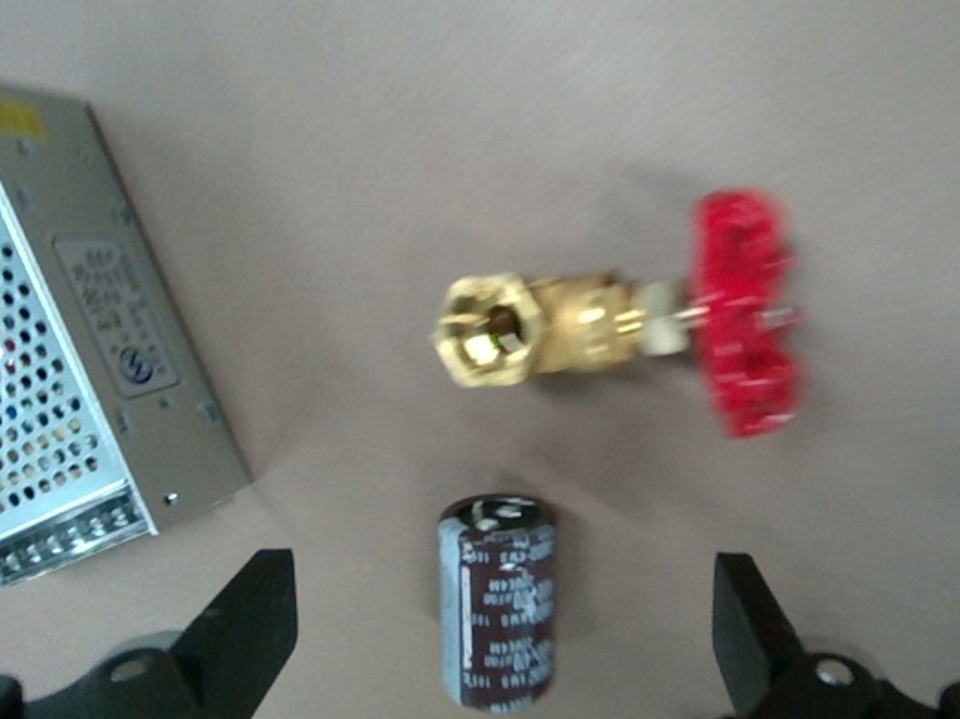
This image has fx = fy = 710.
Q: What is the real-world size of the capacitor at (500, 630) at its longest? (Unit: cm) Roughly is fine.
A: The actual length of the capacitor at (500, 630) is close to 5 centimeters.
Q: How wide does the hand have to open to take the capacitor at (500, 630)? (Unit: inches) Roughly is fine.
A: The physical width of the capacitor at (500, 630) comes out to 1 inch.
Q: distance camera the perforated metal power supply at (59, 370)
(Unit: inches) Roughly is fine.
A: From where the picture was taken, the perforated metal power supply at (59, 370) is about 7 inches away.
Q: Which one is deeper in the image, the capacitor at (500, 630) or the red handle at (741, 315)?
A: Of the red handle at (741, 315) and the capacitor at (500, 630), the one with the larger depth is the capacitor.
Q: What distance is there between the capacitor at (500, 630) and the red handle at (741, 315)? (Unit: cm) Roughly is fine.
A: The direct distance between the capacitor at (500, 630) and the red handle at (741, 315) works out to 10 centimeters.
